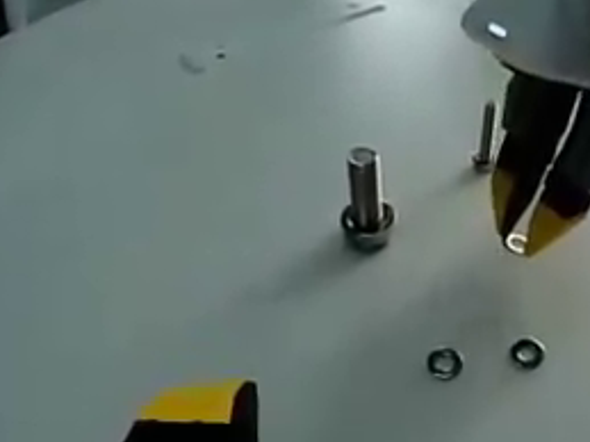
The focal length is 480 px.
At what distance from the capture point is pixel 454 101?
0.429m

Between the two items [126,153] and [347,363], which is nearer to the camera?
[347,363]

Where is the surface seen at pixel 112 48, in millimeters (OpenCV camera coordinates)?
(-285, -233, 646)

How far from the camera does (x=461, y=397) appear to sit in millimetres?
227

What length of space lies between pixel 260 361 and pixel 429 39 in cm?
43.9

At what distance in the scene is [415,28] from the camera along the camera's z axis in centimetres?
56.9

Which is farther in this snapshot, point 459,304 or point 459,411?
point 459,304

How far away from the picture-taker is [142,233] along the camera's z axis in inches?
13.96

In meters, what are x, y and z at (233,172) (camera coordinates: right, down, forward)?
(-0.051, -0.038, 0.390)

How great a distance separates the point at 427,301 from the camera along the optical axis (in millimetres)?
274

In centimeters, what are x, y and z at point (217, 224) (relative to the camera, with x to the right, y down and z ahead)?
(-5.7, 0.3, 34.9)

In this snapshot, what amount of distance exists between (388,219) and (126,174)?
0.240 meters

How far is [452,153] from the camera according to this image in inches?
14.58

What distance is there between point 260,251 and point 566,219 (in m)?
0.193

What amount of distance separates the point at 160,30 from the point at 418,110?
1.452 ft

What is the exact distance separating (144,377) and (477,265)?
217mm

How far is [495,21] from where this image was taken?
163 mm

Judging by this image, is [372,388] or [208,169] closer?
[372,388]

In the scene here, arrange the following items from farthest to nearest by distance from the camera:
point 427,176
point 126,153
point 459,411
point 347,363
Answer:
point 126,153, point 427,176, point 347,363, point 459,411

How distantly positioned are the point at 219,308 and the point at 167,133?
0.218m

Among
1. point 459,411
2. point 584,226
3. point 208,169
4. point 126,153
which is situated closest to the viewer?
point 459,411

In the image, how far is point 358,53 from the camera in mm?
524

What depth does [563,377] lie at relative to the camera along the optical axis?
22.1cm
